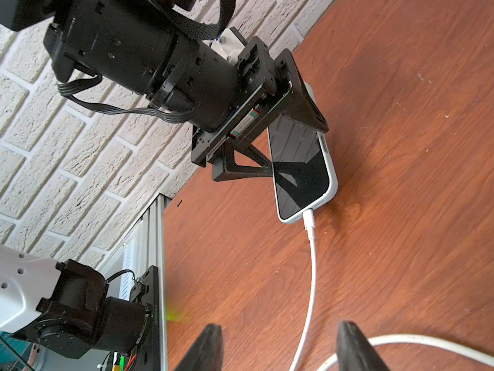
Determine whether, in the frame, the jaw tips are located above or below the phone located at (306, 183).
below
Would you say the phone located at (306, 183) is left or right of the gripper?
right
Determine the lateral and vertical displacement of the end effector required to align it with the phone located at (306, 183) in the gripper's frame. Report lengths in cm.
2.3 right and 2.6 down
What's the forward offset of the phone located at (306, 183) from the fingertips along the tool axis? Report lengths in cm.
18.0
